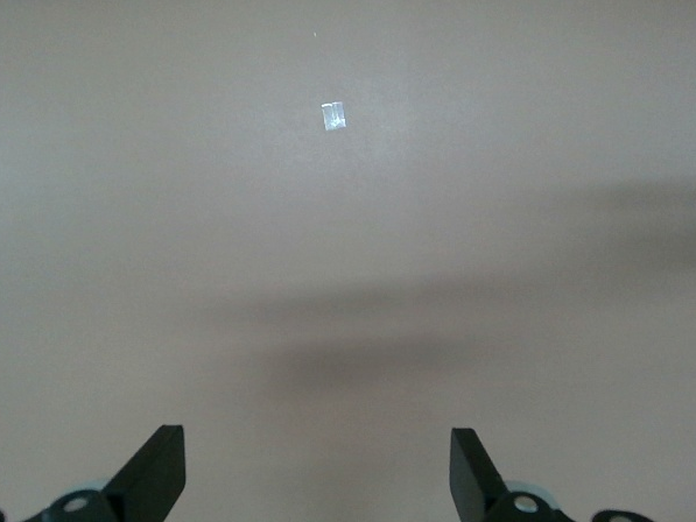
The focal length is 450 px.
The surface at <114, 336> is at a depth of 58 cm.
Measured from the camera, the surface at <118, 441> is 60 cm away.
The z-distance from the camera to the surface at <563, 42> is 51 cm.
